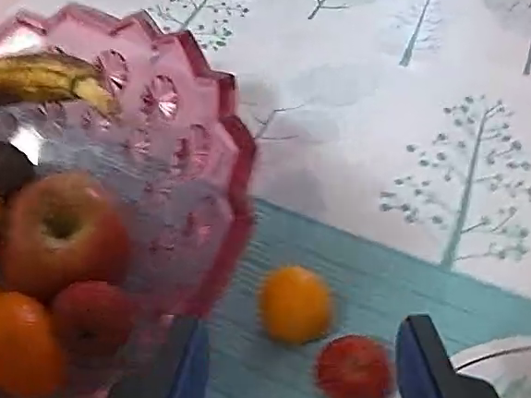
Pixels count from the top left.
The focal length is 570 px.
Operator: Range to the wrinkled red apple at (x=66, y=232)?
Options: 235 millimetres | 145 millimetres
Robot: 235 millimetres
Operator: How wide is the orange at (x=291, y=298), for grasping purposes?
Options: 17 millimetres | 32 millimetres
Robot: 32 millimetres
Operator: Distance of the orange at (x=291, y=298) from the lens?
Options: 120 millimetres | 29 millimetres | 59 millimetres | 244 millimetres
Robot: 244 millimetres
